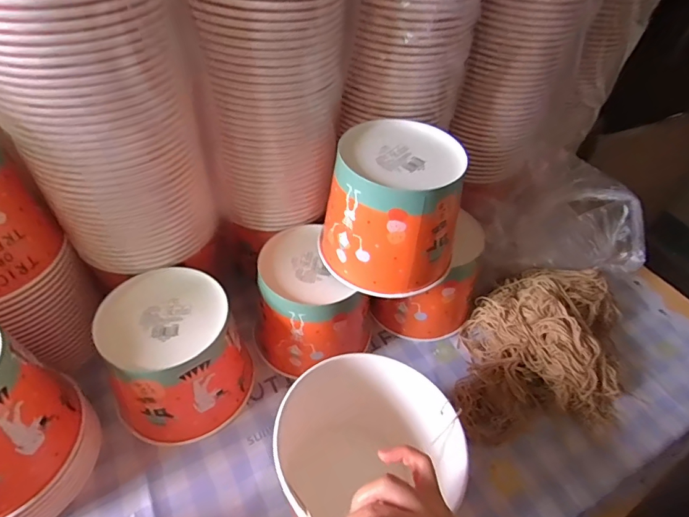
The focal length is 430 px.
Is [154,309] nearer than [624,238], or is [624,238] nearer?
[154,309]

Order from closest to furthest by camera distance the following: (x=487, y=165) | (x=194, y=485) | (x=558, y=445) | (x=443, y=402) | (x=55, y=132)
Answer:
(x=55, y=132) < (x=443, y=402) < (x=194, y=485) < (x=558, y=445) < (x=487, y=165)

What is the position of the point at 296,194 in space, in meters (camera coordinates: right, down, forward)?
(-0.057, -0.076, 0.513)

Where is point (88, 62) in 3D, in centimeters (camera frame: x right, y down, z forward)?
(-19.3, -14.7, 32.3)

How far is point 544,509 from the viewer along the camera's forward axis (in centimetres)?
47.3

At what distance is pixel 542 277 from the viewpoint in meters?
0.610

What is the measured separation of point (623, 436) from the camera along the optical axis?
53.8 centimetres

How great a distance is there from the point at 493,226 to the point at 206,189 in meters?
0.380

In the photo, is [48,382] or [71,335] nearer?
[48,382]

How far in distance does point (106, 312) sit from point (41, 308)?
3.77 inches

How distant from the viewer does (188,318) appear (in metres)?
0.454

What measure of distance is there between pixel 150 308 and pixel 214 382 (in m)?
0.104

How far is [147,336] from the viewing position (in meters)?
0.437

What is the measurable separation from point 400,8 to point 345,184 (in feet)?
0.575

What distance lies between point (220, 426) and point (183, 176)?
0.949 ft

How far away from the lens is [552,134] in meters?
0.626

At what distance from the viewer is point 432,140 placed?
46.2cm

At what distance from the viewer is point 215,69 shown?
0.394 m

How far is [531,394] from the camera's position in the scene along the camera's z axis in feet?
1.766

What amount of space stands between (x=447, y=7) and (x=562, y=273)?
402 mm

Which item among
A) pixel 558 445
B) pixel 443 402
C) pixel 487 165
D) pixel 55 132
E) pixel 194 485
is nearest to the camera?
pixel 55 132

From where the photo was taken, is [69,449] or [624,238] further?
[624,238]

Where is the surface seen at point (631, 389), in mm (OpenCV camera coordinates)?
(393, 180, 589)
